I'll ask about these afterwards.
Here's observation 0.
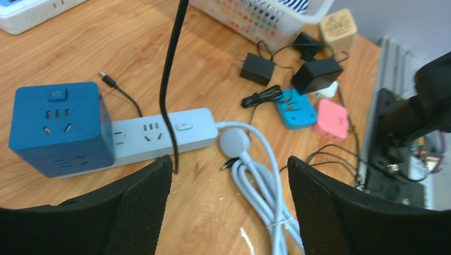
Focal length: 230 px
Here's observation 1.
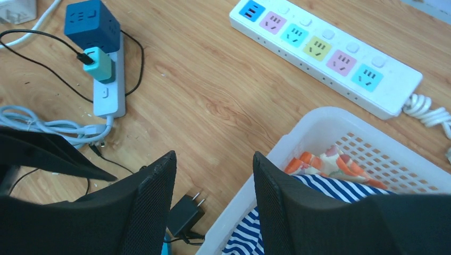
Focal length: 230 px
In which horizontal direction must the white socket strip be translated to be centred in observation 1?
left
